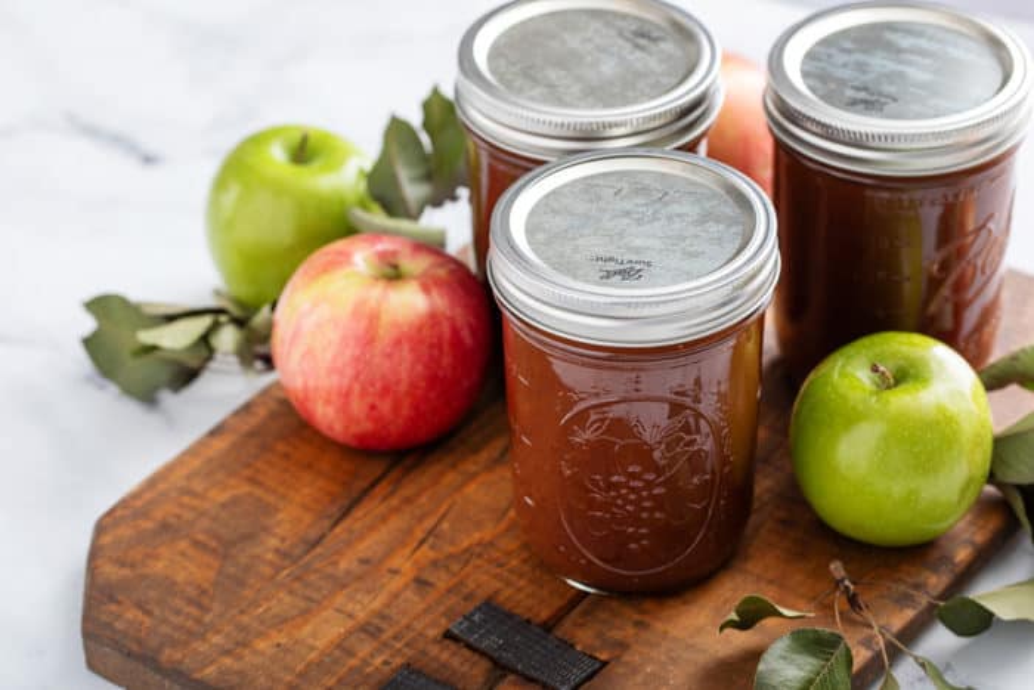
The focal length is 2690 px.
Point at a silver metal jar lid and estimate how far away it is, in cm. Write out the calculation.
Pixel: (632, 247)
Edge pixels: (491, 250), (777, 247)
Size in the image = √((777 − 491)² + (250 − 247)²) = 286 px
Physical size ≈ 7.8 cm
Depth = focal length × physical size ÷ size in the image = 2690 × 7.8 ÷ 286 = 73.4 cm
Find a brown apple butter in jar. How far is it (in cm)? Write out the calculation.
Pixel: (634, 362)
Edge pixels: (630, 588), (634, 149)
Size in the image = √((634 − 630)² + (588 − 149)²) = 439 px
Physical size ≈ 12.0 cm
Depth = focal length × physical size ÷ size in the image = 2690 × 12.0 ÷ 439 = 73.5 cm
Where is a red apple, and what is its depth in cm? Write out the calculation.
Pixel: (381, 342)
Edge pixels: (274, 321), (486, 361)
Size in the image = √((486 − 274)² + (361 − 321)²) = 216 px
Physical size ≈ 6.6 cm
Depth = focal length × physical size ÷ size in the image = 2690 × 6.6 ÷ 216 = 82.2 cm
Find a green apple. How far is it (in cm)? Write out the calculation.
Pixel: (891, 439)
Edge pixels: (876, 544), (909, 333)
Size in the image = √((909 − 876)² + (544 − 333)²) = 214 px
Physical size ≈ 6.0 cm
Depth = focal length × physical size ÷ size in the image = 2690 × 6.0 ÷ 214 = 75.4 cm
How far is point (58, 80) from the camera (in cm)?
106.4
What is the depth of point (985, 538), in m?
0.787
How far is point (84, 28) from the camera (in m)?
1.100
